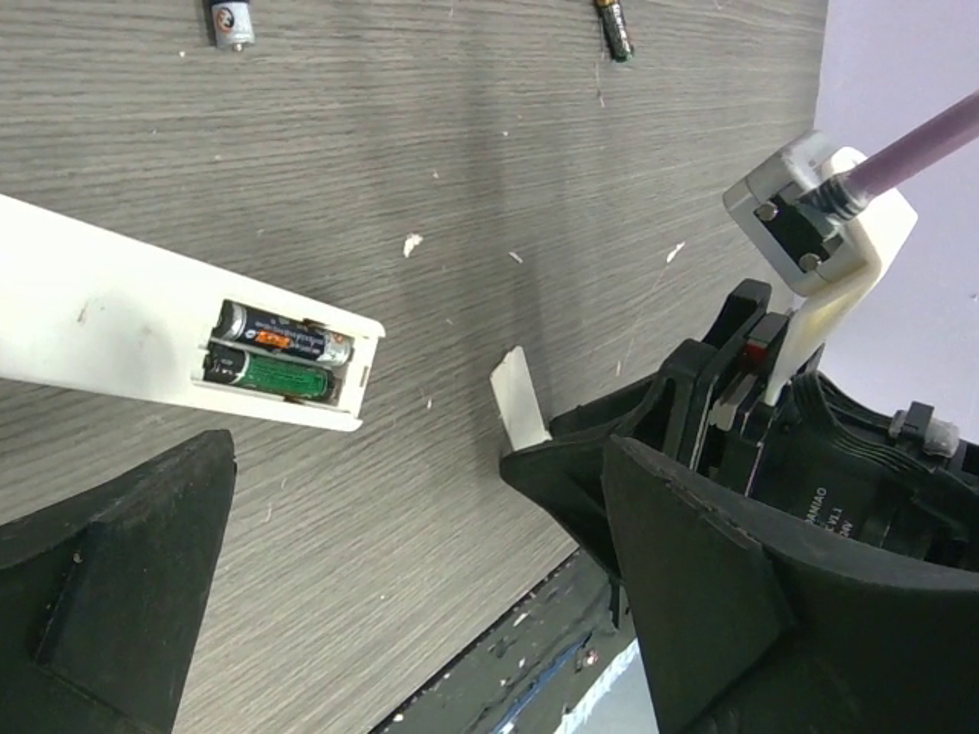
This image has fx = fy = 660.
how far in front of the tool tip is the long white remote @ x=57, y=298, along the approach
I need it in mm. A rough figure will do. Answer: 16 millimeters
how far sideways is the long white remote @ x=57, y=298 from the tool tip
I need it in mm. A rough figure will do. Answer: left by 73 millimeters
